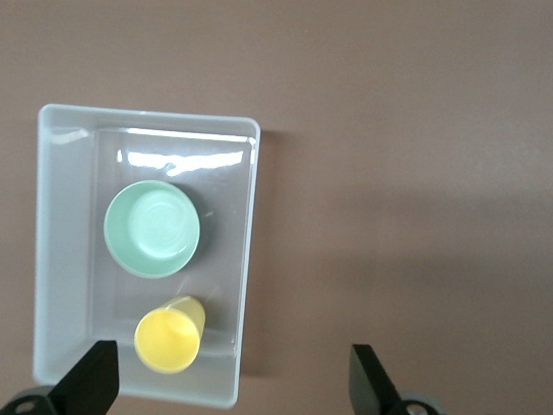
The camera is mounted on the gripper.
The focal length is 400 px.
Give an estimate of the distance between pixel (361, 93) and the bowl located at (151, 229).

327 millimetres

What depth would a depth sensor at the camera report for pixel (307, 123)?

I'd say 509 millimetres.

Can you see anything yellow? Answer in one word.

Yes

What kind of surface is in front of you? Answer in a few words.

A plain brown surface

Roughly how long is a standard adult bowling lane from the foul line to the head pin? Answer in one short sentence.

It is about 18 metres (60 feet) long.

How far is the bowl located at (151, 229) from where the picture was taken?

I'd estimate 527 millimetres.

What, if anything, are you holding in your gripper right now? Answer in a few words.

Nothing

